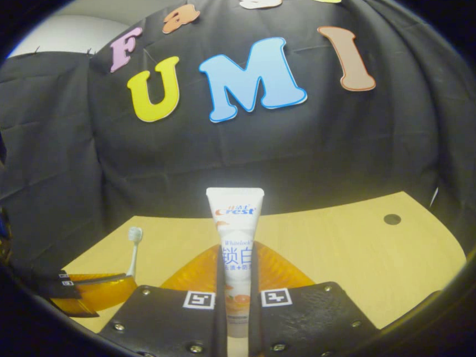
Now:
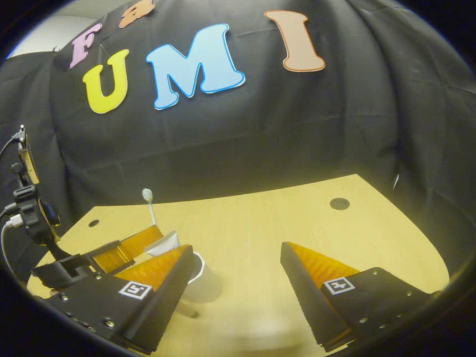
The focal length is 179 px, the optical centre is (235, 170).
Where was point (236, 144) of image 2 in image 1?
[296, 161]
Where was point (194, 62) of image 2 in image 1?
[253, 76]
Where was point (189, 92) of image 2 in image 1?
[248, 106]
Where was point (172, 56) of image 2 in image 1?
[229, 68]
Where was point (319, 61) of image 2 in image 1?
[370, 80]
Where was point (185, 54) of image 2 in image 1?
[242, 66]
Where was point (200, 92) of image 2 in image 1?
[260, 106]
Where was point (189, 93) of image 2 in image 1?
[249, 107]
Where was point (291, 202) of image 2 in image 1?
[350, 220]
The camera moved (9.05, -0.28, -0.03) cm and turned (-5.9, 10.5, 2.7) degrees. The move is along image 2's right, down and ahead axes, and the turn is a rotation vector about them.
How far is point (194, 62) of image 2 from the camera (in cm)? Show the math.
In image 1: (253, 76)
Lens distortion: too large to triangulate
Depth by eye ~ 51.2 cm
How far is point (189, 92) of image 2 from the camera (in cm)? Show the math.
In image 1: (248, 106)
Lens distortion: too large to triangulate
Depth by eye ~ 55.9 cm
